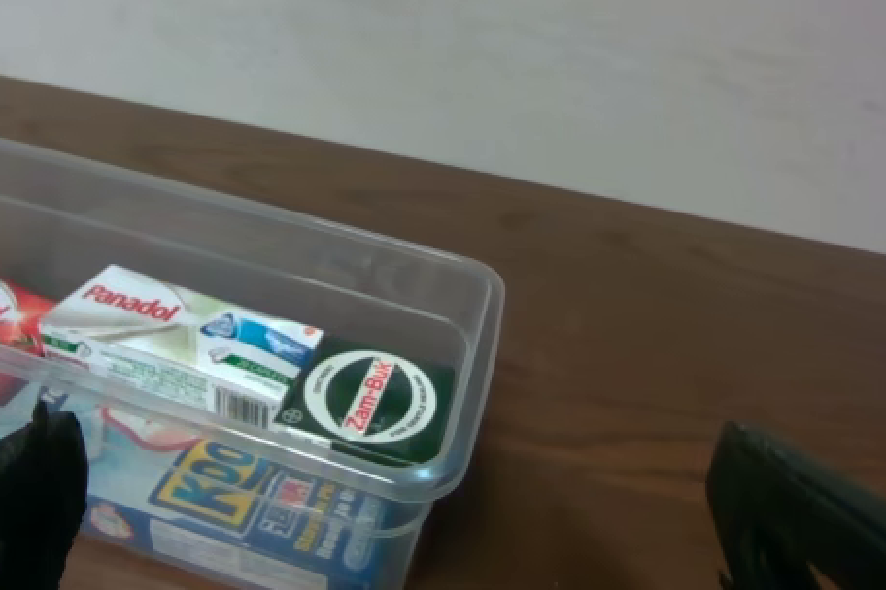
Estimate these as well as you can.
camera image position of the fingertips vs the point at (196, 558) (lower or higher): Higher
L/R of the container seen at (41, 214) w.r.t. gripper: Left
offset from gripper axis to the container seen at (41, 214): Left: 18.9 centimetres and down: 5.5 centimetres
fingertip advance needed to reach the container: 23.4 centimetres
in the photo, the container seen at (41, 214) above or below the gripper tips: Above
